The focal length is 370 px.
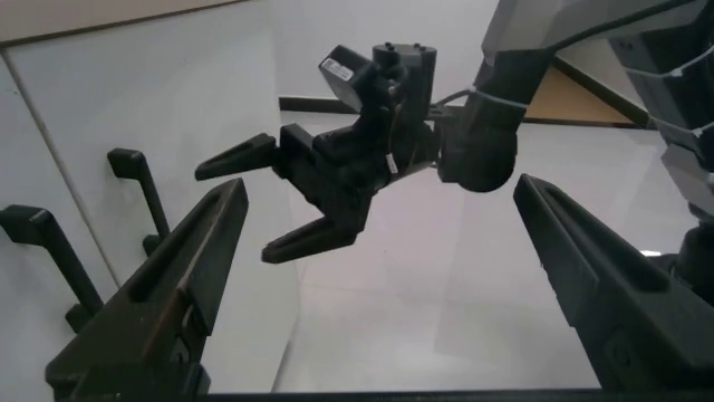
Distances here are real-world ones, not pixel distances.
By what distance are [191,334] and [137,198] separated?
23.9 centimetres

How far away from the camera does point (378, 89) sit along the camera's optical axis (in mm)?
252

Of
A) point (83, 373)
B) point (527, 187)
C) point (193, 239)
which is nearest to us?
point (83, 373)

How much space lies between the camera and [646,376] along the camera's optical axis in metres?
0.07

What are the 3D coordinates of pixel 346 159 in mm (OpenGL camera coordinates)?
(-8, 37, -286)

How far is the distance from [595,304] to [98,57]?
290mm

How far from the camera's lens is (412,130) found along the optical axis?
11.76 inches

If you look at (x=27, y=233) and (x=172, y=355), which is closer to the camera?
(x=172, y=355)

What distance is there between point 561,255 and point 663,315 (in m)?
0.03

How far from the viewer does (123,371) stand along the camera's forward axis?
2.48 inches

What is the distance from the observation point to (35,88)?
0.645 feet

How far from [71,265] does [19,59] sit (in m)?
0.11

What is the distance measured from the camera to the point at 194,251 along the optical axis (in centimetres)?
8.9

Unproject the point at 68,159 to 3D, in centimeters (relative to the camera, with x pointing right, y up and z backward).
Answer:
(-17.5, 2.9, -22.0)

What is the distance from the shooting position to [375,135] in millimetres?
279

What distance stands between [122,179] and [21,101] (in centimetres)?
8.1

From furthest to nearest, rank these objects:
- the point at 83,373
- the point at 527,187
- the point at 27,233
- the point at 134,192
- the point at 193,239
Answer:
the point at 134,192 → the point at 27,233 → the point at 527,187 → the point at 193,239 → the point at 83,373

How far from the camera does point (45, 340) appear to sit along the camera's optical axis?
22.2 cm

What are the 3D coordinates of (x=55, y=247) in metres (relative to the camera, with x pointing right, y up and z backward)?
(-0.161, -0.022, -0.194)

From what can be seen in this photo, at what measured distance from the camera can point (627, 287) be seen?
7.7cm

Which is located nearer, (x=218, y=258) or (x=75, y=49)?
(x=218, y=258)

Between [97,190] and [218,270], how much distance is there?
0.660 ft

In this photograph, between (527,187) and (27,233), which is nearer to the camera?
(527,187)
